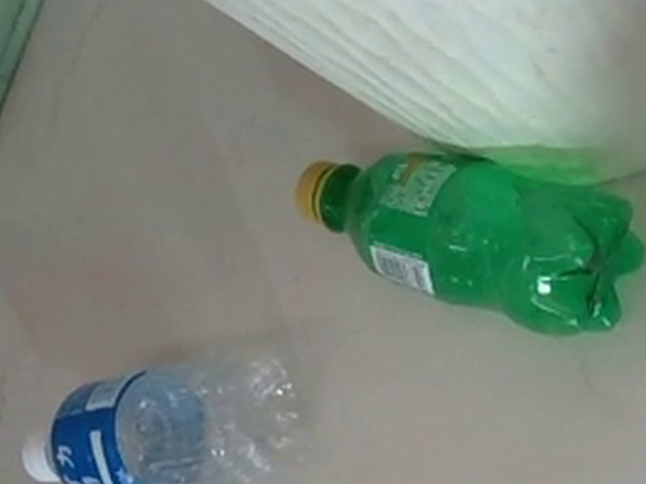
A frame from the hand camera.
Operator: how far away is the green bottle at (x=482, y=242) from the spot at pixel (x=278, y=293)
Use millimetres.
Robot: 158
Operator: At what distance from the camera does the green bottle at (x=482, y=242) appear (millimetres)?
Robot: 370
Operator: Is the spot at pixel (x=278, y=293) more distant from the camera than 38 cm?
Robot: Yes
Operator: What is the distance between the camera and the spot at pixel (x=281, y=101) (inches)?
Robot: 21.5
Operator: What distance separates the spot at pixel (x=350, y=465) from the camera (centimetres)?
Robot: 43.9
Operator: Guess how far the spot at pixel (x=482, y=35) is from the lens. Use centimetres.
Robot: 29.9
